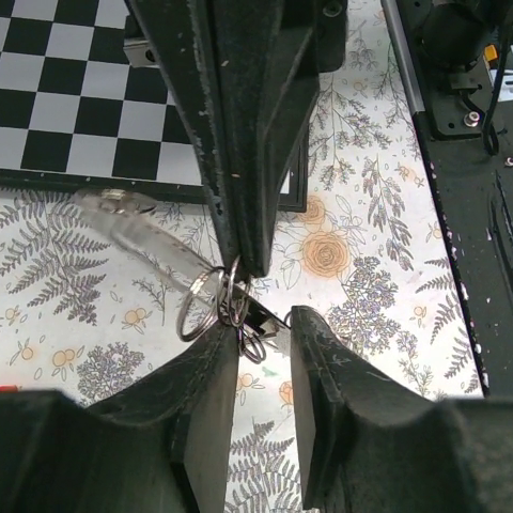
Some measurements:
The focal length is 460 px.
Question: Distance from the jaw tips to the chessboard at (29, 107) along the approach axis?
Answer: 25.6 centimeters.

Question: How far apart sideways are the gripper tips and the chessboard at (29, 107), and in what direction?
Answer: Left 19.7 centimeters.

